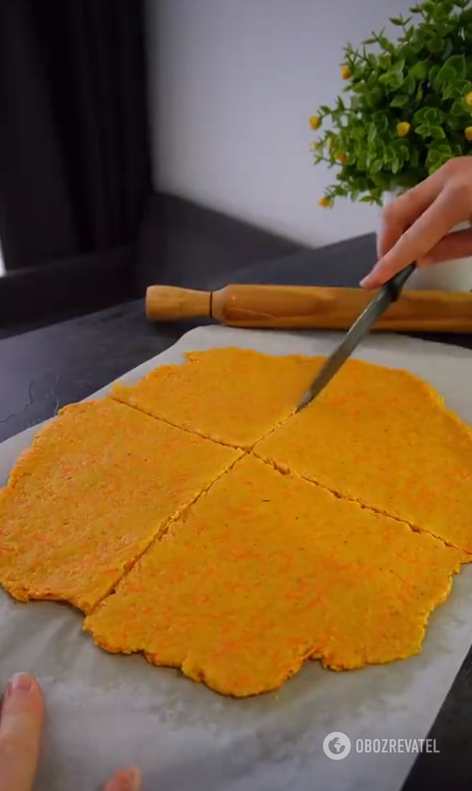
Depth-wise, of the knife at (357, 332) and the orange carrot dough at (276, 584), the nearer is the orange carrot dough.
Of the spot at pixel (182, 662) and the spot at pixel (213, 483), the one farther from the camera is the spot at pixel (213, 483).
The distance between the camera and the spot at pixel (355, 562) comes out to 68.4 centimetres.
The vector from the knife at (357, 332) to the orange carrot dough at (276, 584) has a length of 23.0 centimetres.
